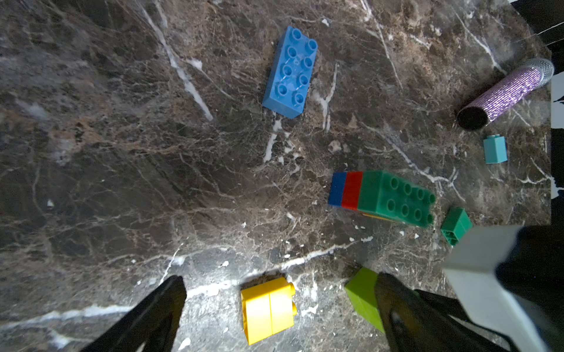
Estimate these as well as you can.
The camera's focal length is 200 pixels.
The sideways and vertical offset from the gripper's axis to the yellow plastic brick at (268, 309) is 0.007m left and 0.072m down.
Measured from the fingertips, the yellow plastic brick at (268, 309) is 0.078m away.
